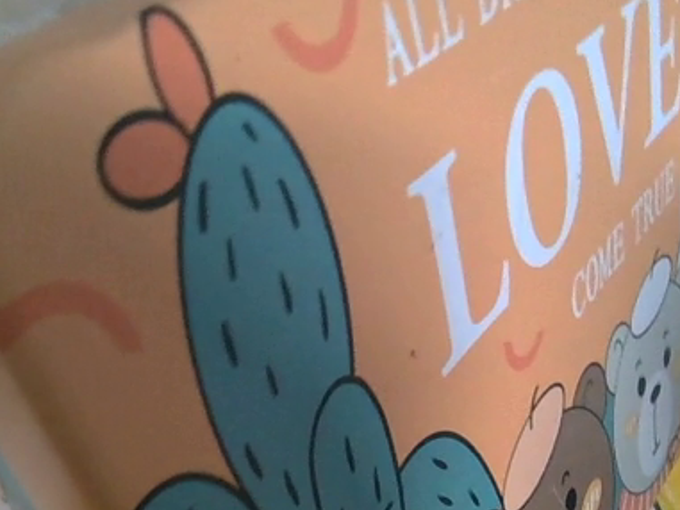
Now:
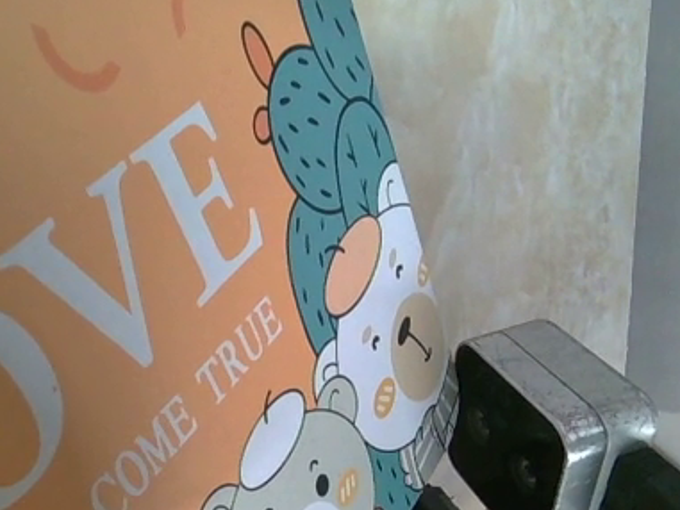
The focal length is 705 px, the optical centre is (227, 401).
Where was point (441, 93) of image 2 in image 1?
hidden
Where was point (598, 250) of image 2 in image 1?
out of view
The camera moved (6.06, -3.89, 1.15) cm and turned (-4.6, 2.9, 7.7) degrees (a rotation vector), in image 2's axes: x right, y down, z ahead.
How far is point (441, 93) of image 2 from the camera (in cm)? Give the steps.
In image 1: hidden, so can't triangulate
Depth by eye ~ 29.5 cm
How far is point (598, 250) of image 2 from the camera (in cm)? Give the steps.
In image 1: out of view, so can't triangulate
Depth by eye ~ 47.9 cm
